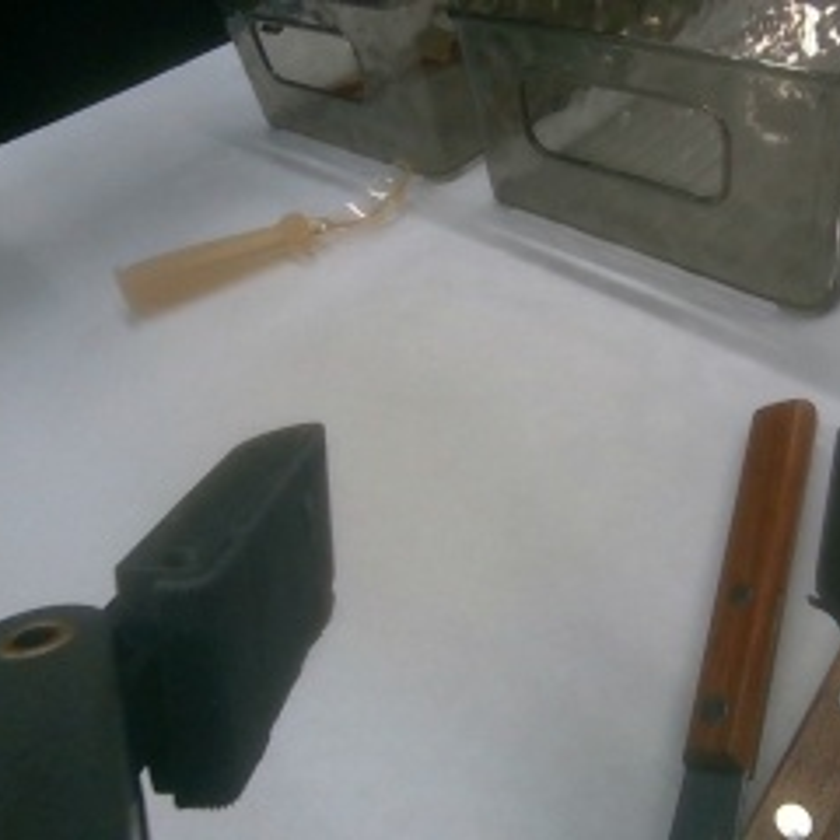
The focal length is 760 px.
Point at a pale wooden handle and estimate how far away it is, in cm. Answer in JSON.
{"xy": [236, 260], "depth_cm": 31.5}
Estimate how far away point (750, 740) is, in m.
0.14
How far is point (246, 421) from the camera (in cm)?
25.2
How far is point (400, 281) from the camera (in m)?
0.29
